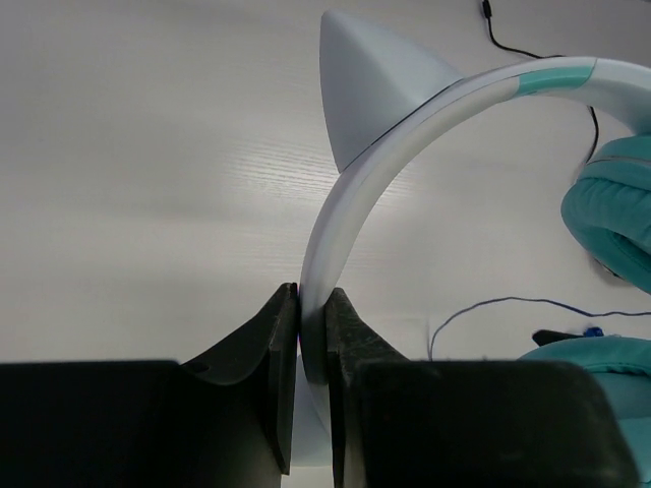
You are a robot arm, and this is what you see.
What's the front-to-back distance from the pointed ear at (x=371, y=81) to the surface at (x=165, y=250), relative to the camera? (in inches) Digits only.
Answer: 10.2
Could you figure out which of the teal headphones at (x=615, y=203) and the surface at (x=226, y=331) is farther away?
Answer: surface at (x=226, y=331)
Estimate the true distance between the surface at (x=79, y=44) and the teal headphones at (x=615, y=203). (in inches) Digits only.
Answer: 16.8
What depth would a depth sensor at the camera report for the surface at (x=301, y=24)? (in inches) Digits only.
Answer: 16.9
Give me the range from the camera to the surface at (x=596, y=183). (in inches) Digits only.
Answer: 5.6
